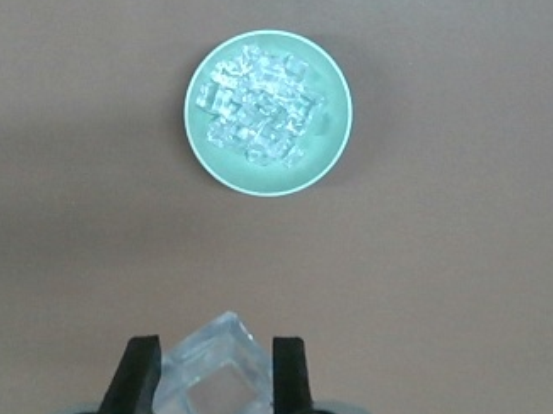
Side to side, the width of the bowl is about 5 inches.
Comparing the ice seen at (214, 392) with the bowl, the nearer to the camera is the ice.
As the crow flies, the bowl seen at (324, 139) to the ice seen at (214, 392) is 16 inches.
